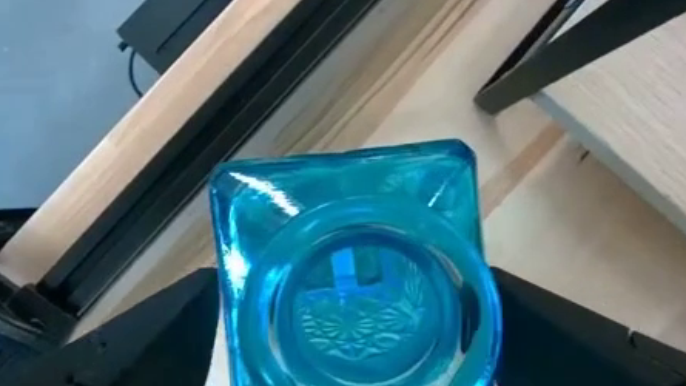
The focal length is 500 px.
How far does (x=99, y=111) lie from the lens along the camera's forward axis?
105.0 cm

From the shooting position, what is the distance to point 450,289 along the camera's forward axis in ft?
0.292

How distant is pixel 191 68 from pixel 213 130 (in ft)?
0.105

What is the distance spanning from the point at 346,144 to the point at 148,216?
0.283 feet

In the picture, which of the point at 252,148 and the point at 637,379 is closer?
the point at 637,379

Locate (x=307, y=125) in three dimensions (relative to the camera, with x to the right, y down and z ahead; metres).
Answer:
(-0.015, -0.028, 0.212)

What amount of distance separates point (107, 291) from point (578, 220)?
20.4 centimetres

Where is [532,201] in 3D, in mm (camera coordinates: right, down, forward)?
(80, 4, 218)

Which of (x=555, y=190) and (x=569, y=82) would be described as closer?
(x=569, y=82)

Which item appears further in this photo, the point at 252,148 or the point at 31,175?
the point at 31,175

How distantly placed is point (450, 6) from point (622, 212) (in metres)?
0.114

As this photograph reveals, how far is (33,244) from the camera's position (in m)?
0.196

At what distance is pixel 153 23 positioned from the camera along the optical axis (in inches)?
21.65

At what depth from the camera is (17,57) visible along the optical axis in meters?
1.038

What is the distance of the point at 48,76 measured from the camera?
1.042 m

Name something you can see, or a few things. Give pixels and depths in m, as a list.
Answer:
- vase (353, 308): 0.089 m

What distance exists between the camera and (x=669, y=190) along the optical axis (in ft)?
0.571

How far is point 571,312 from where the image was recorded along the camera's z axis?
0.084 m
